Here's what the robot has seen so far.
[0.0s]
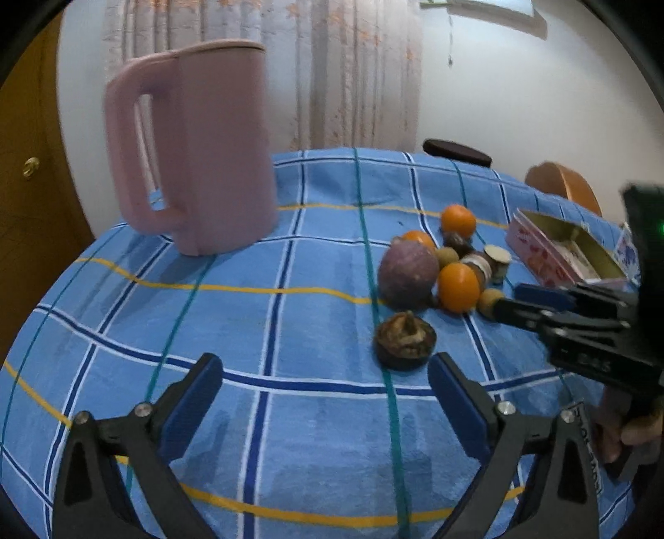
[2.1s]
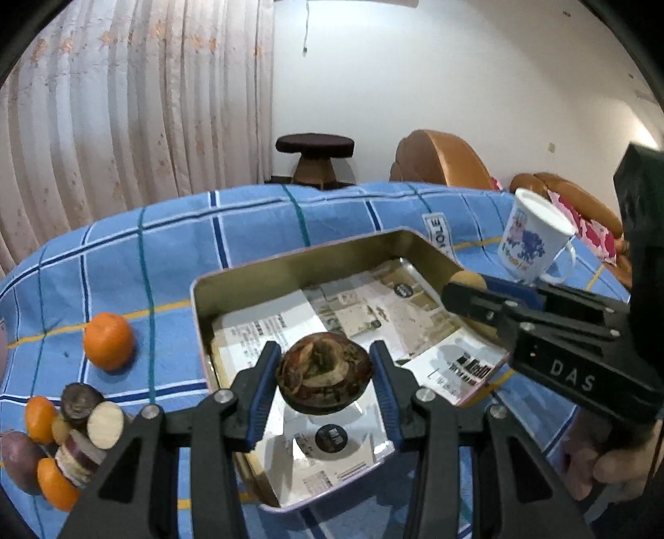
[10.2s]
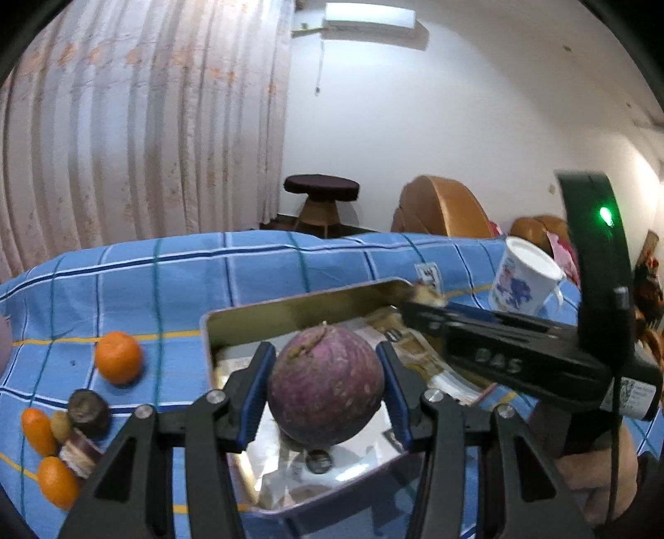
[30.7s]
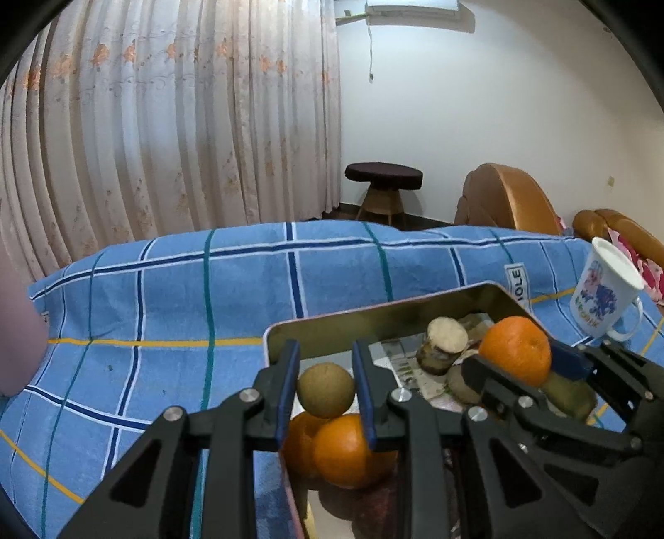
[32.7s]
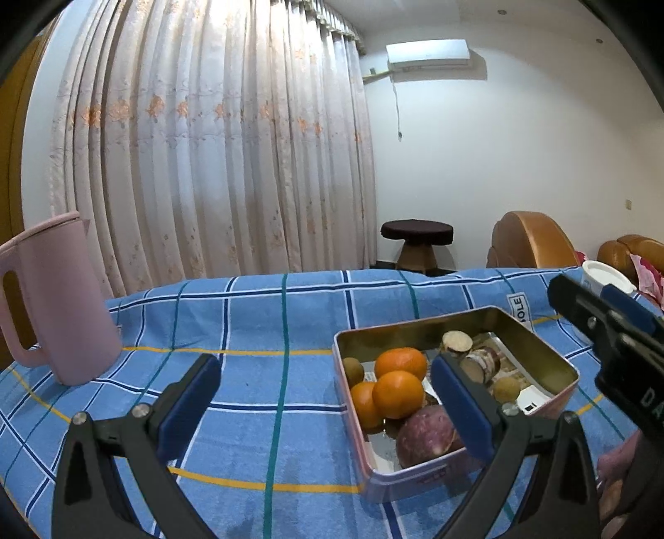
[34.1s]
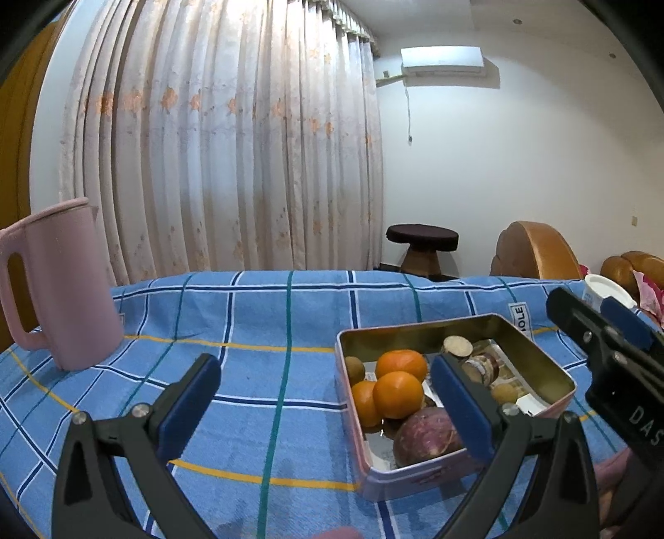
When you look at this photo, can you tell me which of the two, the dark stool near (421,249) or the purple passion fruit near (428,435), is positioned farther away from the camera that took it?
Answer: dark stool
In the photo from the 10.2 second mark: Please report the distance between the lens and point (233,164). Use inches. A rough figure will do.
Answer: 63
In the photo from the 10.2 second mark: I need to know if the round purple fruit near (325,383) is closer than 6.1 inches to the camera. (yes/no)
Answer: Yes
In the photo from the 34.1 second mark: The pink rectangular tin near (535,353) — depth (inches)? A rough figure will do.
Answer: 7
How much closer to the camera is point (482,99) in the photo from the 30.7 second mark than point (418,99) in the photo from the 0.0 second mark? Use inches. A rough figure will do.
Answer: 16
